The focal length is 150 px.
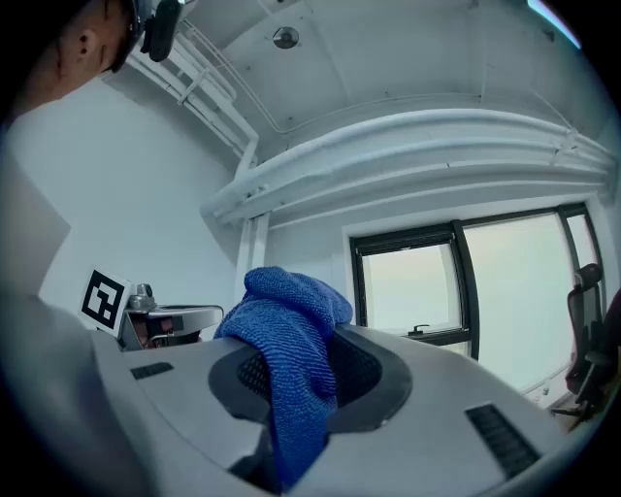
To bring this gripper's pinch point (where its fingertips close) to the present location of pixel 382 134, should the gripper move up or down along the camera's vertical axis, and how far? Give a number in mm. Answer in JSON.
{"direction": "up", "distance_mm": 593}

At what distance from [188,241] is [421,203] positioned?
1.799 m

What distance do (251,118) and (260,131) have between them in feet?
0.609

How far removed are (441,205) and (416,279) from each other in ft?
2.024

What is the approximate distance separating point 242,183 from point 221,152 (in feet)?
3.259

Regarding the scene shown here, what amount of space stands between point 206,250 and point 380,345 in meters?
1.462

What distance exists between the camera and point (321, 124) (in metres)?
1.392

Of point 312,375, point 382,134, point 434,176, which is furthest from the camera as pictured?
point 434,176

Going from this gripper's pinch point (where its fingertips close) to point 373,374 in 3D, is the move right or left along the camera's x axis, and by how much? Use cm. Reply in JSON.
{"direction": "right", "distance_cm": 3.7}

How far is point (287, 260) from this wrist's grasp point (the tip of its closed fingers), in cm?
109.7

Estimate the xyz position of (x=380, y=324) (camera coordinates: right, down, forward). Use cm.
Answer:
(58.7, 65.6, 109.5)

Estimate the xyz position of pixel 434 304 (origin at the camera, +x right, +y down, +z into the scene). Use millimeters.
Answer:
(997, 463, 946)

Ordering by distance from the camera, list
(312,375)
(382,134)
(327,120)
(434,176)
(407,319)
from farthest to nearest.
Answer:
(327,120) > (407,319) > (434,176) > (382,134) > (312,375)

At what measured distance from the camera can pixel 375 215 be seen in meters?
0.972

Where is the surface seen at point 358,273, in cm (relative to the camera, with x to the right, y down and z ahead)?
(40.0, 22.0, 120.9)

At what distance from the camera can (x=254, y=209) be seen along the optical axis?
1097 mm

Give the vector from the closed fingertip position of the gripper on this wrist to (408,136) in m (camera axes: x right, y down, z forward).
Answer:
(0.489, -0.609, 0.445)

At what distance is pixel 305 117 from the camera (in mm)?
1387

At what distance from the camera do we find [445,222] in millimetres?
970

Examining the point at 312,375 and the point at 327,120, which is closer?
the point at 312,375

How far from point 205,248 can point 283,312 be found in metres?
1.412

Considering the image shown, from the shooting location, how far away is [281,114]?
1.331 metres

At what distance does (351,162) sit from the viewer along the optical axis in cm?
76.1

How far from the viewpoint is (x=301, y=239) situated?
118.3cm

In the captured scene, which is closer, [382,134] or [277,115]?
[382,134]

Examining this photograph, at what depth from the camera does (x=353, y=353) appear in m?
0.070
